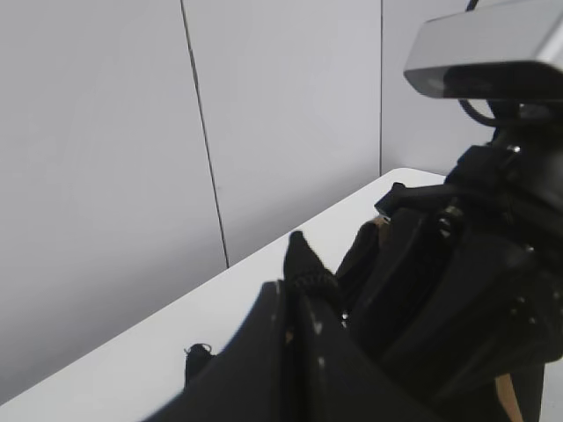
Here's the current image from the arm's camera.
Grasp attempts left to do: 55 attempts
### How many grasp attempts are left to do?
55 attempts

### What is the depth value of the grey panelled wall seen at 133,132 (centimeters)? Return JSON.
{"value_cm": 53.1}

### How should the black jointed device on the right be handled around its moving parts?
Gently, keeping fingers clear of joints

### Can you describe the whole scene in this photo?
A black jointed device, probably a robotic hand or gripper, fills the lower middle and right of the view. Behind it is a plain white surface, and beyond that a pale grey wall with thin dark vertical seams.

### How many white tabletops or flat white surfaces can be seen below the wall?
There is one flat white surface.

